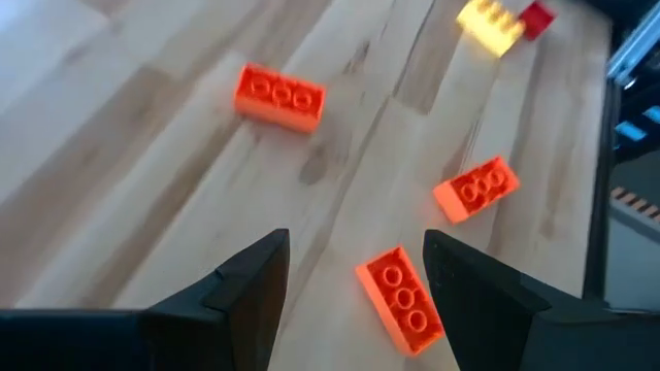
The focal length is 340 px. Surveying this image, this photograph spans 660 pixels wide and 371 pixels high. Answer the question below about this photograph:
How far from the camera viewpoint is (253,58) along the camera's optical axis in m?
0.277

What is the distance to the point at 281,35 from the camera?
0.293 m

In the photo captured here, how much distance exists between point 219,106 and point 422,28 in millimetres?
223

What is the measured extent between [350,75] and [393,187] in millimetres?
108

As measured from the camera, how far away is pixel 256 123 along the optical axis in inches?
10.14

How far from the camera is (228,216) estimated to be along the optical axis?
0.752 ft

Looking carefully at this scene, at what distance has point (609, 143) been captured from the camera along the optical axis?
0.354 meters

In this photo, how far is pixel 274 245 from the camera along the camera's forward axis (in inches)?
3.55

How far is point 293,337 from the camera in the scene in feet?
0.702

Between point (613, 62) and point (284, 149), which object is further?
point (613, 62)

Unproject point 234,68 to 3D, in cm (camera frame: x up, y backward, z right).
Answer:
(9.7, -26.9, -7.9)

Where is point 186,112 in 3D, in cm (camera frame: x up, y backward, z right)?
(5.6, -24.6, -10.8)

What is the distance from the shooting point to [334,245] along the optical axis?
0.241 m

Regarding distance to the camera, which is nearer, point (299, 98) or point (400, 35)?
point (299, 98)

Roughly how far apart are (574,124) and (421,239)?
0.236 metres

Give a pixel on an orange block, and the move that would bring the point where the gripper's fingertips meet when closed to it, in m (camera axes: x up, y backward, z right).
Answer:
[401, 299], offset (-0.055, -0.112, 0.036)

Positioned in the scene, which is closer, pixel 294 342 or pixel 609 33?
pixel 294 342

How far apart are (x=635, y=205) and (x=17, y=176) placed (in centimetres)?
203.3
